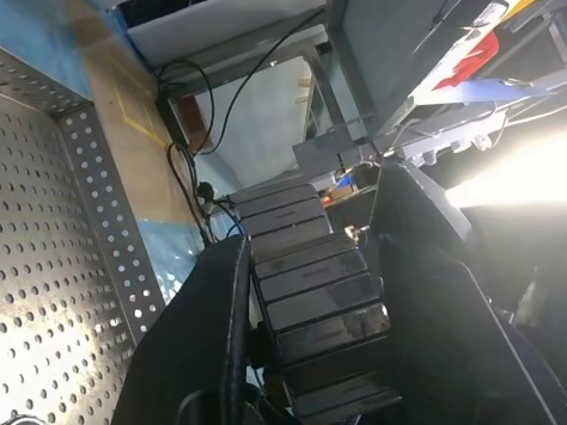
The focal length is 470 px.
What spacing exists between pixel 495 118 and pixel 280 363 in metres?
1.124

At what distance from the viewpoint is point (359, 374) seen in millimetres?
87

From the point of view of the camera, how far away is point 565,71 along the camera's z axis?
1008 millimetres

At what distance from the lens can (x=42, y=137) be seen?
376 mm

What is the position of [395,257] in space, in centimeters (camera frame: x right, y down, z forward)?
(2.0, 0.8, 8.5)

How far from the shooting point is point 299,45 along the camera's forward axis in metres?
1.110

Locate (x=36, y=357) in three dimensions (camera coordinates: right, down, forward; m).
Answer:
(-0.144, 0.085, 0.268)

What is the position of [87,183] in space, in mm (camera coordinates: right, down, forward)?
(-176, -26, 414)

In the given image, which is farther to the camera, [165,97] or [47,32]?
[165,97]

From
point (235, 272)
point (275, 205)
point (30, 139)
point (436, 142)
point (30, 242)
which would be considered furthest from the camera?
point (436, 142)

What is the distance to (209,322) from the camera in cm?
6.9

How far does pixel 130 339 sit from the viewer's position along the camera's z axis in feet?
1.334

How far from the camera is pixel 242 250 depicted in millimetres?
92

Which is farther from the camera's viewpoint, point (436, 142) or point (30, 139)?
point (436, 142)

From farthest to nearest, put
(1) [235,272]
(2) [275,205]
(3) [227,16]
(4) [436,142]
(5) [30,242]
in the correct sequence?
1. (4) [436,142]
2. (3) [227,16]
3. (5) [30,242]
4. (2) [275,205]
5. (1) [235,272]

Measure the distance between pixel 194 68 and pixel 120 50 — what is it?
9.78 inches

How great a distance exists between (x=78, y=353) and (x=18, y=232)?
0.092 metres

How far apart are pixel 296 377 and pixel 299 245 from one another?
2.9cm

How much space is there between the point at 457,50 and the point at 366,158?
500 mm

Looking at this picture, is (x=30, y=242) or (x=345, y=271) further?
(x=30, y=242)

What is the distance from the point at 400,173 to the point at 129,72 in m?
0.745

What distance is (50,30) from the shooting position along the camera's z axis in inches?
18.96

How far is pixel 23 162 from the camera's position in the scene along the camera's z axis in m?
0.329
